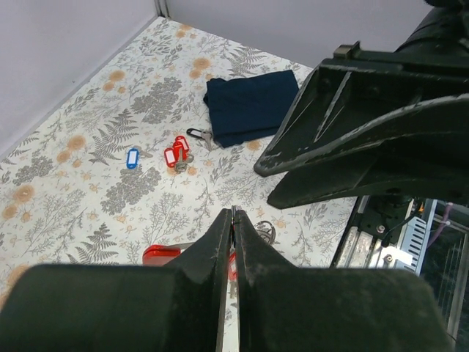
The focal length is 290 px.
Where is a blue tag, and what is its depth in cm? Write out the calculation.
Position in the image: (133, 158)
Edge pixels: (131, 169), (133, 147)
Apparent size = √((133 - 131)² + (169 - 147)²) = 22 px
Physical size ≈ 4.9 cm
Distance from the camera = focal length · physical size / apparent size = 290 · 4.9 / 22 = 64.6 cm
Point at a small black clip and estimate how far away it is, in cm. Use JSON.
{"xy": [196, 134], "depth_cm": 63.3}
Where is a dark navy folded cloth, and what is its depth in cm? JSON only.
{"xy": [250, 104], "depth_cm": 64.2}
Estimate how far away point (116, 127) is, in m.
0.65
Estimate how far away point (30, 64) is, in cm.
61.2
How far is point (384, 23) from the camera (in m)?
0.61
